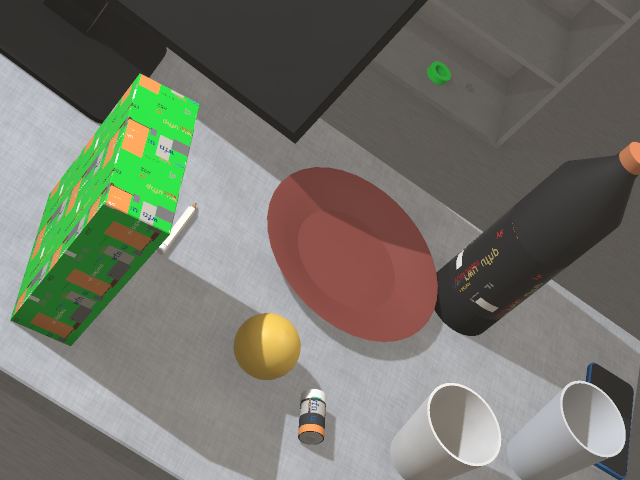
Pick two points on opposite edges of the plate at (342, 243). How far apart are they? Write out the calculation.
Actual span ≈ 22.3 cm
Opposite edges: (284, 179), (420, 328)
Apparent span = √((420 - 284)² + (328 - 179)²) = 202 px
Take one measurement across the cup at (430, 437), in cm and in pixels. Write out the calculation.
Actual span ≈ 11.3 cm
Opposite edges: (391, 453), (493, 413)
Apparent span = √((493 - 391)² + (453 - 413)²) = 110 px
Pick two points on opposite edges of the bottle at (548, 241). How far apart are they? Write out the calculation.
Actual span ≈ 8.4 cm
Opposite edges: (518, 203), (567, 265)
Apparent span = √((567 - 518)² + (265 - 203)²) = 79 px
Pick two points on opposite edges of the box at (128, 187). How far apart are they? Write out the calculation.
Actual span ≈ 25.9 cm
Opposite edges: (25, 326), (193, 101)
Apparent span = √((193 - 25)² + (326 - 101)²) = 281 px
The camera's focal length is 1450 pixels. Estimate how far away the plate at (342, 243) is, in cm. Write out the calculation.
Depth = focal length × actual span / apparent span = 1450 × 22.3 / 202 = 160.1 cm
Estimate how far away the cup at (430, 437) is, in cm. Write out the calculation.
Depth = focal length × actual span / apparent span = 1450 × 11.3 / 110 = 149.0 cm
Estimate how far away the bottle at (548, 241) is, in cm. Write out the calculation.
Depth = focal length × actual span / apparent span = 1450 × 8.4 / 79 = 154.2 cm
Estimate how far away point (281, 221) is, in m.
1.576
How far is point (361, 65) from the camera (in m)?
1.467
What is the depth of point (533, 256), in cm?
154.7
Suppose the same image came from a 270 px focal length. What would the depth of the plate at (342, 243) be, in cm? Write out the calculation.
Depth = focal length × actual span / apparent span = 270 × 22.3 / 202 = 29.8 cm
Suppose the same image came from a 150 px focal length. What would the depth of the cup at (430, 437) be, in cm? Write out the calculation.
Depth = focal length × actual span / apparent span = 150 × 11.3 / 110 = 15.4 cm
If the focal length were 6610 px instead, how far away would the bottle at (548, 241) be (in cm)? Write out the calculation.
Depth = focal length × actual span / apparent span = 6610 × 8.4 / 79 = 702.8 cm
